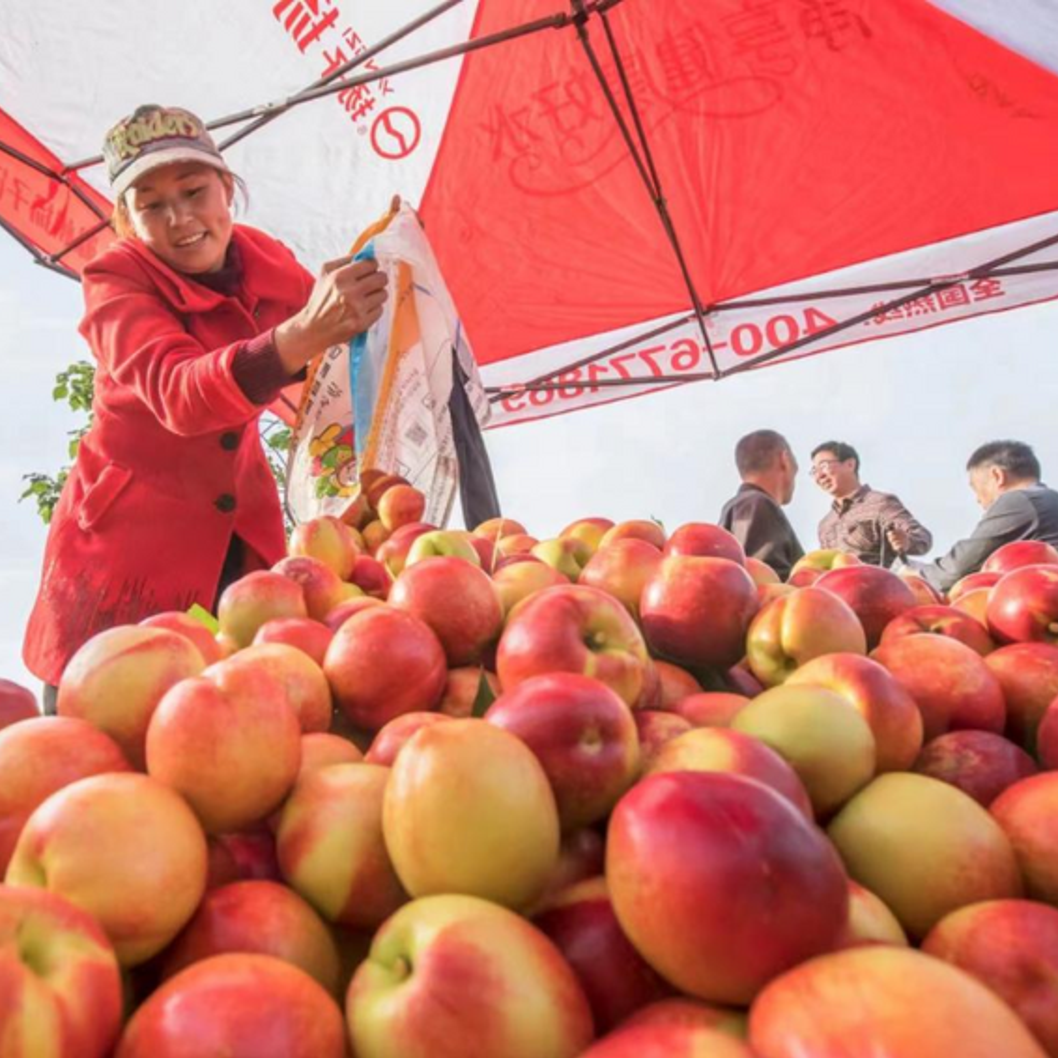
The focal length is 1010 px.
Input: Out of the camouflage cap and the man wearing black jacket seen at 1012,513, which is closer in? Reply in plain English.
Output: The camouflage cap is closer.
